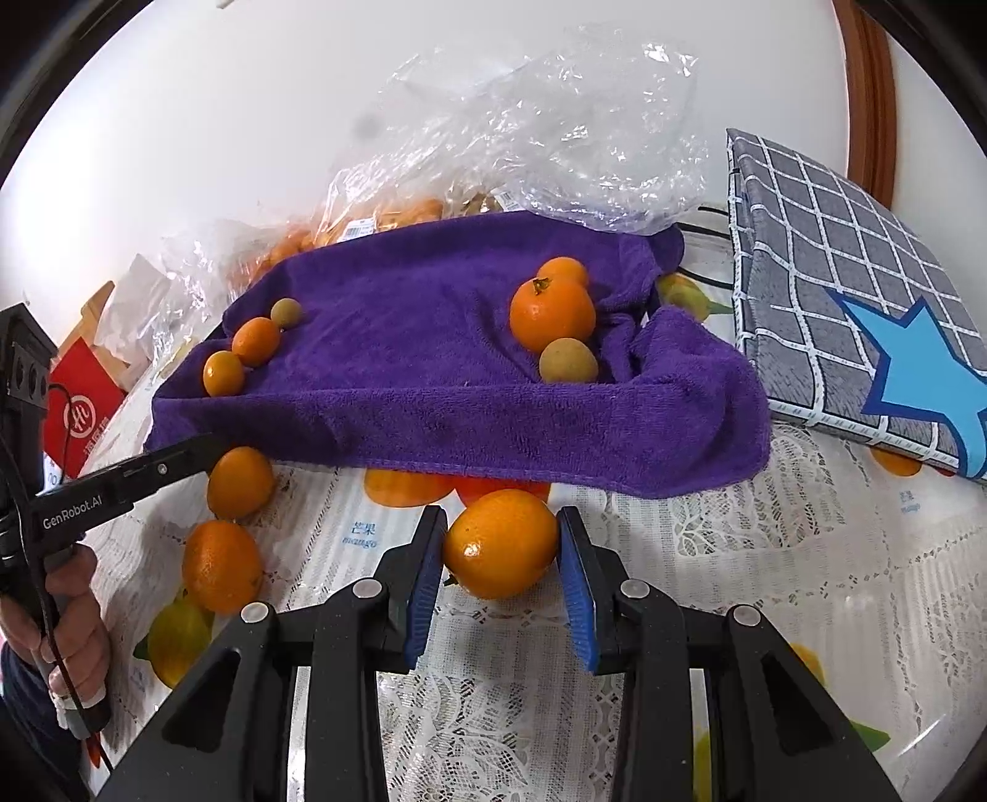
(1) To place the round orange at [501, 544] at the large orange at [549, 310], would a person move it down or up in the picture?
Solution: Up.
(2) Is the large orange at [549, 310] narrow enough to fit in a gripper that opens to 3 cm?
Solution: No.
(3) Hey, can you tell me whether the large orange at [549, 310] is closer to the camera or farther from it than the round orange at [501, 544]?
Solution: Farther.
